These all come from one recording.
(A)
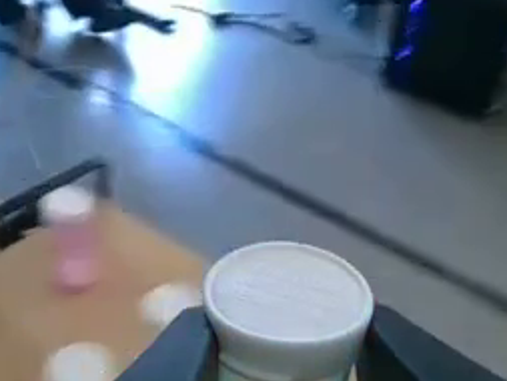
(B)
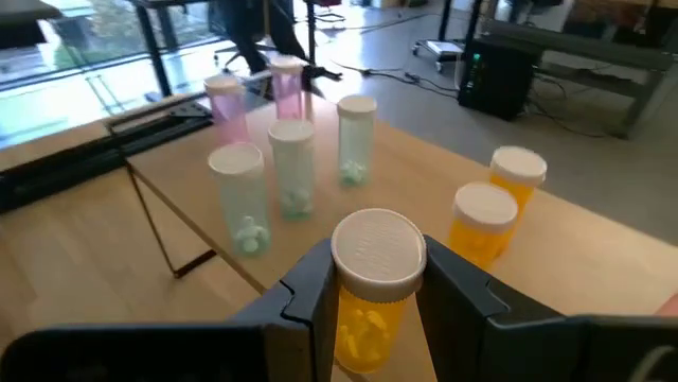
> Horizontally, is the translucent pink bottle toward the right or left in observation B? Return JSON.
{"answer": "left"}
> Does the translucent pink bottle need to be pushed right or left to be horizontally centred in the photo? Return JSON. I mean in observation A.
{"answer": "right"}
